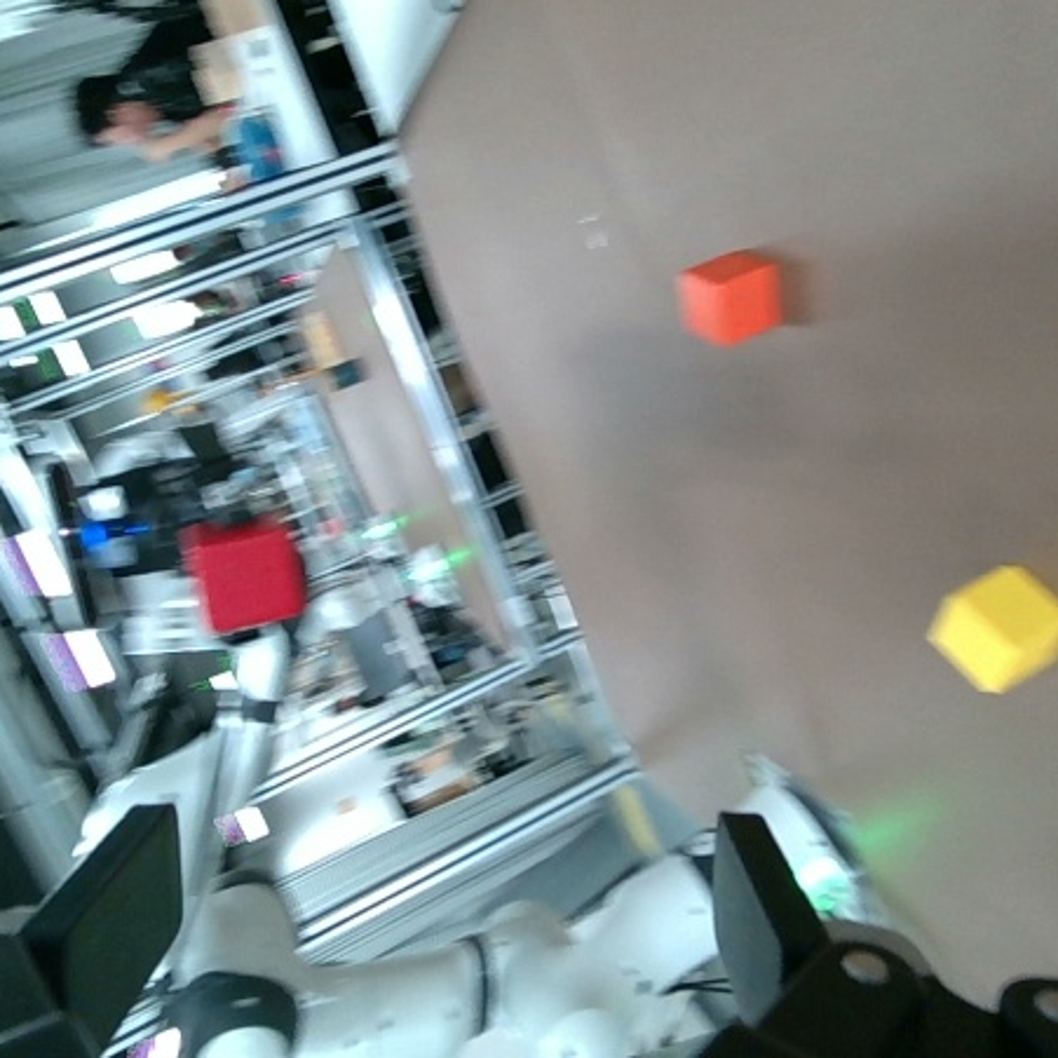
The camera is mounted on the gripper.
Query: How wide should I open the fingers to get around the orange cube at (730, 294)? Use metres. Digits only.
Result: 0.070
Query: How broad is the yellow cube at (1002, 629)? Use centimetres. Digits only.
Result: 7.1
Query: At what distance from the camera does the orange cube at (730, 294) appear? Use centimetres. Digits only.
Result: 65.9
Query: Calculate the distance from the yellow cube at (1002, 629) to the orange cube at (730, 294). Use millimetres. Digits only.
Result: 290
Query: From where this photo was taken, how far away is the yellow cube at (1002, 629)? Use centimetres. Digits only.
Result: 53.9
